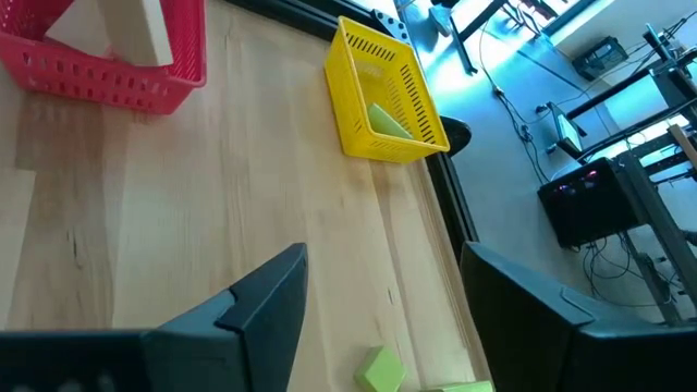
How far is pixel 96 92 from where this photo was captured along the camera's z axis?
0.753 ft

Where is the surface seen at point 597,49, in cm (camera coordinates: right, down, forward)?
(302.6, -183.7, 436.7)

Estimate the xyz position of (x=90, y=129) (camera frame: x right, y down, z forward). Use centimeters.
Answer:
(-17.7, -4.5, 23.4)

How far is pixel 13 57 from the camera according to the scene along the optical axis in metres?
0.193

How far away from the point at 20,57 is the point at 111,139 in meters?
0.062

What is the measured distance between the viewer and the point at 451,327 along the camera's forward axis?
1.126 feet

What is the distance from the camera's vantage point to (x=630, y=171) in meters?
2.388

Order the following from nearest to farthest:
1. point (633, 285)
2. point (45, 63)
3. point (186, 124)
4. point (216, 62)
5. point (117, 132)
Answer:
1. point (45, 63)
2. point (117, 132)
3. point (186, 124)
4. point (216, 62)
5. point (633, 285)

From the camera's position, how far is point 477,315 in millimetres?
94

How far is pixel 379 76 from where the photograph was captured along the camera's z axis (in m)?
0.454

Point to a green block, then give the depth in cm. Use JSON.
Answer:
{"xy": [388, 120], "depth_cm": 38.5}

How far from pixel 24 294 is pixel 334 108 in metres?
0.289

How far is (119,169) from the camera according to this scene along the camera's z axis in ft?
0.766

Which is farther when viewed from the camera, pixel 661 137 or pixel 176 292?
pixel 661 137

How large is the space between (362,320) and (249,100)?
218 mm

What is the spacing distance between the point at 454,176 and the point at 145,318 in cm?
35.5

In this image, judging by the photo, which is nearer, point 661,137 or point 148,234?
point 148,234

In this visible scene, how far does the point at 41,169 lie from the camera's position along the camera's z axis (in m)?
0.209
